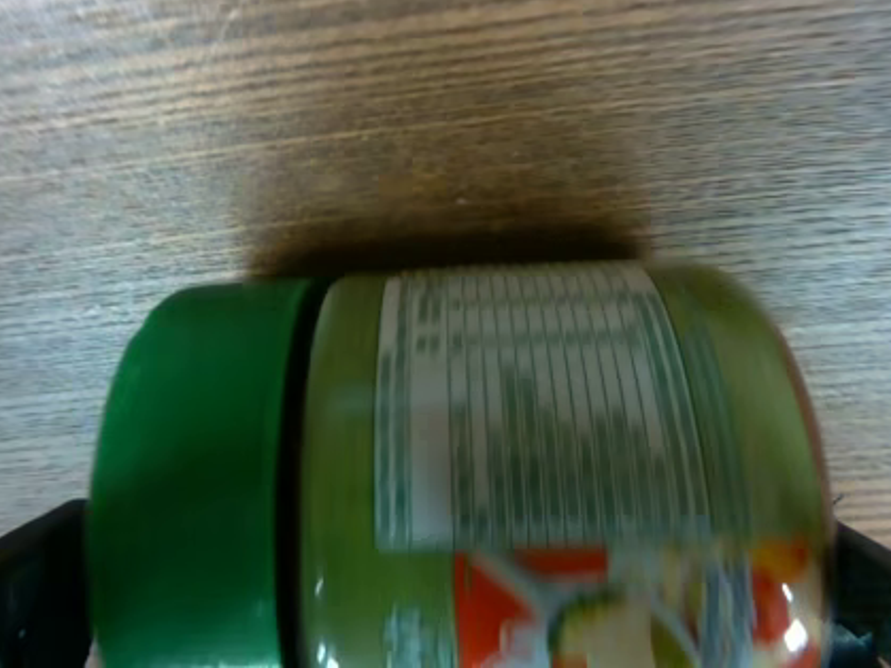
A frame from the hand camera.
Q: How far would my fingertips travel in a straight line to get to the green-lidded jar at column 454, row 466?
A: I'd put it at 2.4 cm.
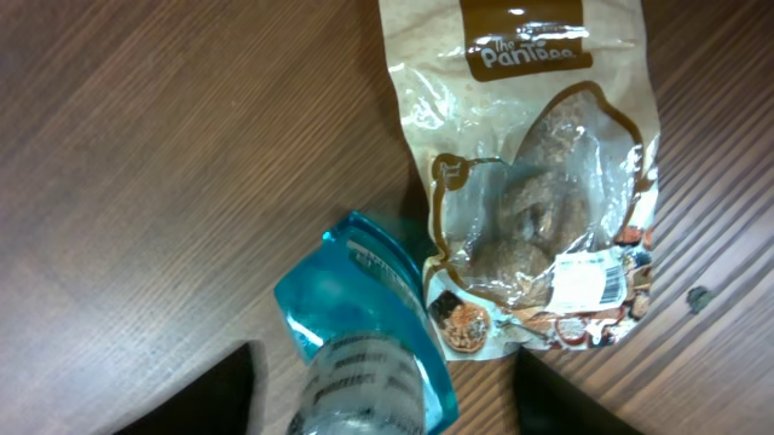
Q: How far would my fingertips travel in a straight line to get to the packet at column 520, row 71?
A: I'd put it at 18.1 cm.
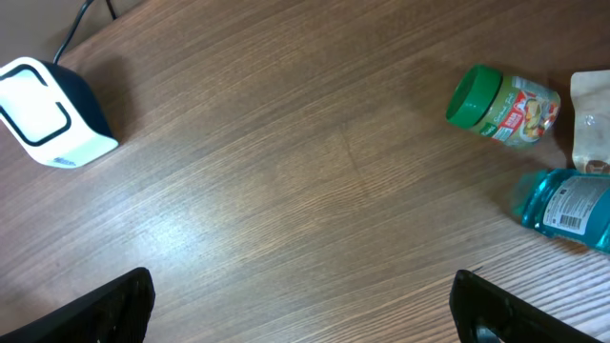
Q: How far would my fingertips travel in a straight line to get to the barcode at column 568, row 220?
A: I'd put it at 31.6 cm.
